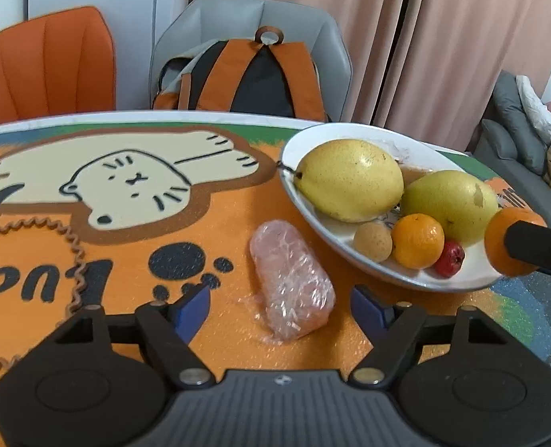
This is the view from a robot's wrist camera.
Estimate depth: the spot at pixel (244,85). The distance between the lens and the spot at pixel (244,85) is 0.537 m.
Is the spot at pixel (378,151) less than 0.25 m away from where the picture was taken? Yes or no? Yes
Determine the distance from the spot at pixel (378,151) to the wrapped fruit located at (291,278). Going straight from the spot at pixel (378,151) to the wrapped fruit located at (291,278) covers 0.105 m.
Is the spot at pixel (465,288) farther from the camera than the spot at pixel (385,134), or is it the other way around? Of the spot at pixel (465,288) and the spot at pixel (385,134), the one farther from the camera is the spot at pixel (385,134).
